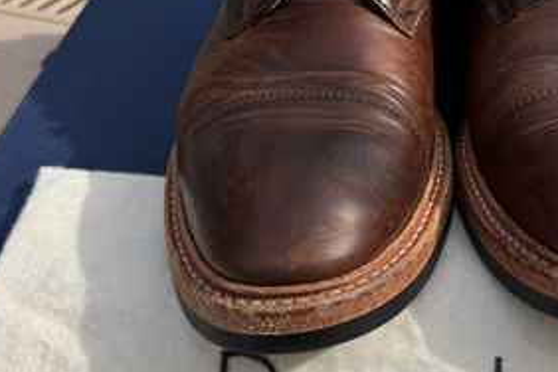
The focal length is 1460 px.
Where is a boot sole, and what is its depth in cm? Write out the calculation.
Position in the image: (311, 299)
Edge pixels: (185, 311), (442, 244)
Size in the image = √((442 − 185)² + (311 − 244)²) = 266 px
True size ≈ 10.5 cm
Distance from the camera = focal length × true size ÷ size in the image = 1460 × 10.5 ÷ 266 = 57.6 cm
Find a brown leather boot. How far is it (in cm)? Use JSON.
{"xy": [327, 30], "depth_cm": 65.6}
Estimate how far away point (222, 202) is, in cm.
59.1
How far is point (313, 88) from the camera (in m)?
0.63
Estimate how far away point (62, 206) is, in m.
0.66
